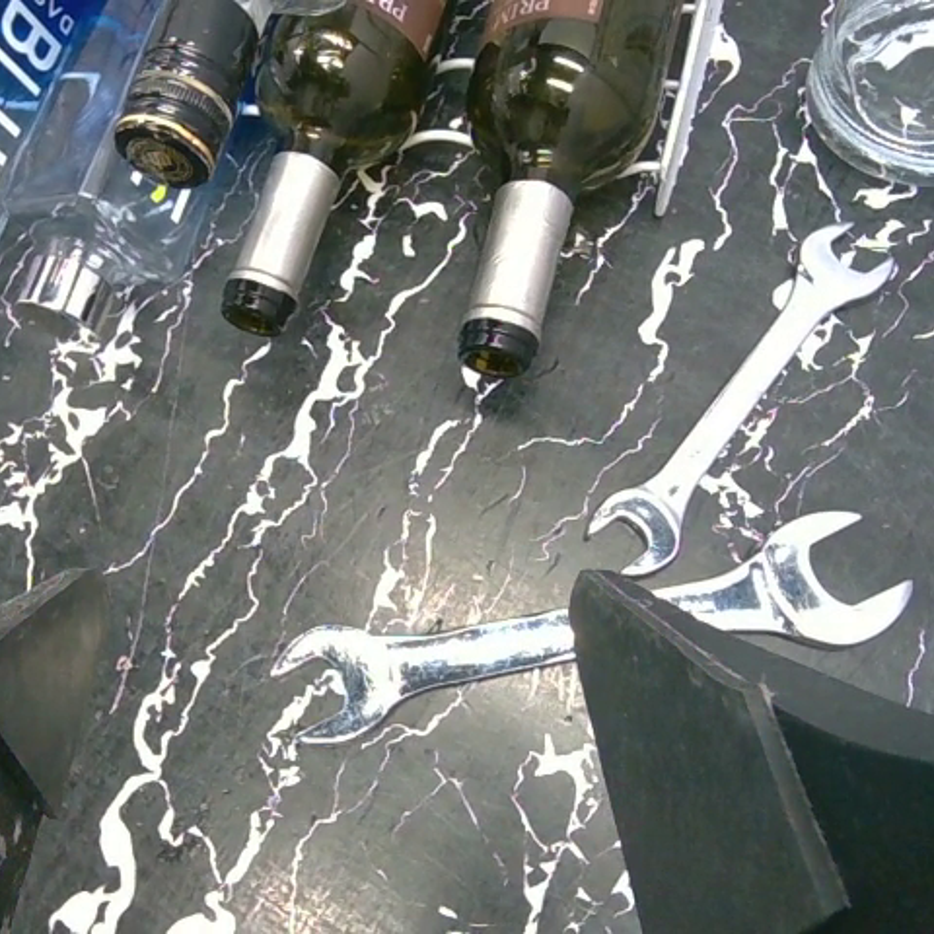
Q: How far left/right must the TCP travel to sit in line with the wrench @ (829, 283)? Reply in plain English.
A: Something like 197 mm right.
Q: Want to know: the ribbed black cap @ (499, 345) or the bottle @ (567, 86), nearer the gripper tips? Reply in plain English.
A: The ribbed black cap is closer.
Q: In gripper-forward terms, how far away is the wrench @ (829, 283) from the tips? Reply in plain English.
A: It's 191 mm.
